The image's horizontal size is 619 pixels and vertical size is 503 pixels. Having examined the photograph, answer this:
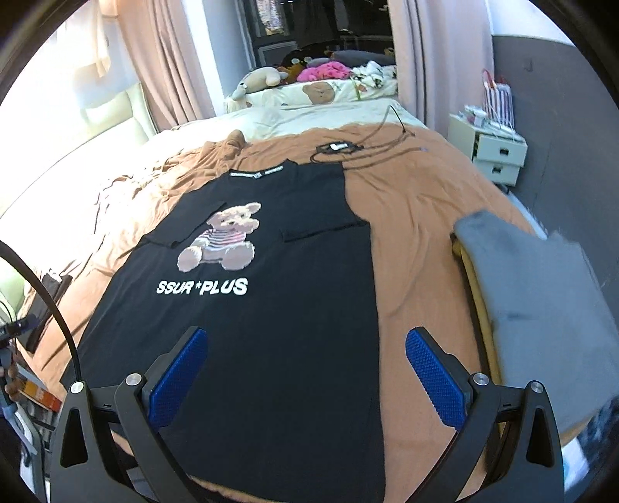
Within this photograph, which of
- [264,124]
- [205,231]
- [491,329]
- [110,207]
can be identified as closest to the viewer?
[491,329]

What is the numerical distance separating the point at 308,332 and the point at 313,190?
372 millimetres

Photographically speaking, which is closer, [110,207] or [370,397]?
[370,397]

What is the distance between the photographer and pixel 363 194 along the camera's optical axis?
21.14 inches

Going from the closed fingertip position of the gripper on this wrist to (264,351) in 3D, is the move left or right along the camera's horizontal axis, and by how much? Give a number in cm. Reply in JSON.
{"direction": "left", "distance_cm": 6.3}

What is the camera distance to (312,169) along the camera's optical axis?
646 millimetres

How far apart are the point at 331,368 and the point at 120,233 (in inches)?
31.81

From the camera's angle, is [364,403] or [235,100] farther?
[235,100]

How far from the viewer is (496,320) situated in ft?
0.731

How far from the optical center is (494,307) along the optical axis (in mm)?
234

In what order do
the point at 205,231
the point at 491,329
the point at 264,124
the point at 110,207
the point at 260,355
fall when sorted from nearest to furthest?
the point at 491,329
the point at 260,355
the point at 205,231
the point at 110,207
the point at 264,124

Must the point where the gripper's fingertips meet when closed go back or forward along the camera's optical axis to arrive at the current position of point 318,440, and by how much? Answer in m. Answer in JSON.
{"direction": "forward", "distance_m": 0.089}

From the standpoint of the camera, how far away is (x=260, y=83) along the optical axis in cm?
133.8

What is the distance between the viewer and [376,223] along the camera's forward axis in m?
0.465

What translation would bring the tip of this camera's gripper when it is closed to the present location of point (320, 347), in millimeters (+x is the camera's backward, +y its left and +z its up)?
(-177, -12, -79)

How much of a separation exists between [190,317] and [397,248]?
36.9 cm

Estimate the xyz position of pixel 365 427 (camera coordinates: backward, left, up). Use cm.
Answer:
(-22.3, -6.0, -18.8)

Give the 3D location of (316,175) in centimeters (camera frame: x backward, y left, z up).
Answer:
(-62.6, -1.5, 21.9)

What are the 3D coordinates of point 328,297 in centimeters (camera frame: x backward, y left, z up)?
(-36.2, -2.6, -5.8)

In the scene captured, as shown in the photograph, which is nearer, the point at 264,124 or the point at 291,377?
the point at 291,377

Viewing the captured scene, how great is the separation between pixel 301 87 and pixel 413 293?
1563mm

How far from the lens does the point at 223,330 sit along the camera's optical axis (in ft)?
1.119

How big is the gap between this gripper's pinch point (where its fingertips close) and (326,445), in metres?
0.188

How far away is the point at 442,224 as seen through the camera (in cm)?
42.8

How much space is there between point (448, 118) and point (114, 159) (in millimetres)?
2182

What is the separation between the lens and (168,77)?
1.168 meters

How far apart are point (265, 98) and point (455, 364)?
178.0cm
